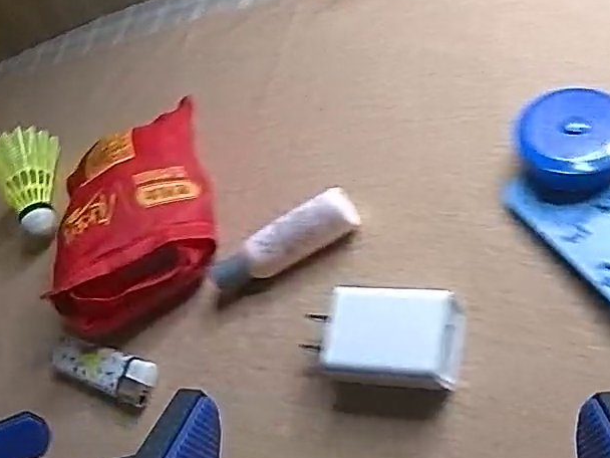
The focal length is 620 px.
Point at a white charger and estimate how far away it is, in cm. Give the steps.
Pixel: (392, 353)
Opposite edges: (385, 386), (398, 288)
Apparent size = √((398 − 385)² + (386 − 288)²) = 99 px
True size ≈ 3.6 cm
Depth = focal length × true size / apparent size = 620 × 3.6 / 99 = 22.5 cm
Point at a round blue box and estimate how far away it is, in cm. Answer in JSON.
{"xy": [577, 141], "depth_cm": 23.7}
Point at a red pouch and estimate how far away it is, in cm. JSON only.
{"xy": [136, 233], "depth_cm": 29.0}
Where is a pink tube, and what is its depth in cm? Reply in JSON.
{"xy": [286, 238], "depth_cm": 27.4}
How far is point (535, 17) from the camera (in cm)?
29.5
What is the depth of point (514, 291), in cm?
23.8
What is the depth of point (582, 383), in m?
0.211
